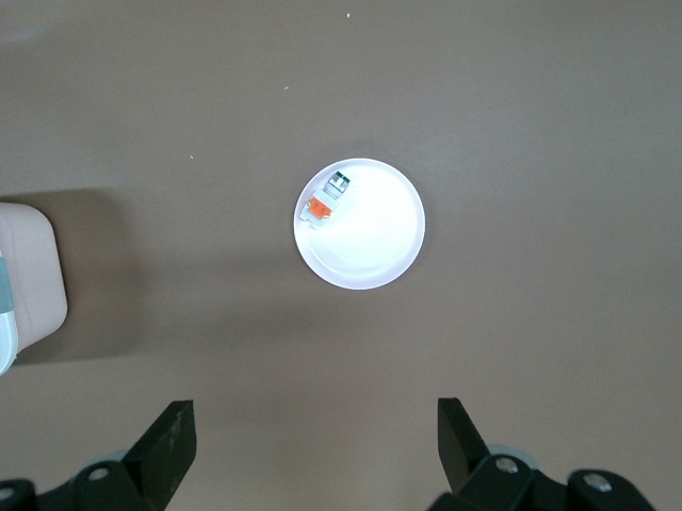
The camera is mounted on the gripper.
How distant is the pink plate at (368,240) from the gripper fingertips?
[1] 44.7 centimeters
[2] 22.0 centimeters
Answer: [1]
